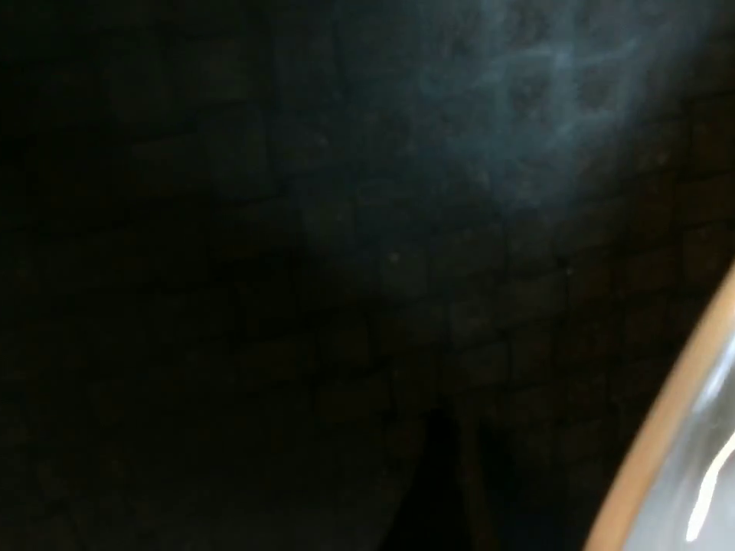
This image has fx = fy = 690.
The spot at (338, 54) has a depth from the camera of 9.3 cm.
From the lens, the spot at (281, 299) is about 10.4 cm away.
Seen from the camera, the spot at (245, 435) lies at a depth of 11.2 cm.
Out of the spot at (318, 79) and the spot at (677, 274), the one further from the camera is the spot at (677, 274).
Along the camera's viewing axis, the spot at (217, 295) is 10.1 cm out.
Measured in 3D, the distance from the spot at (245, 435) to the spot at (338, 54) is 6.0 cm.
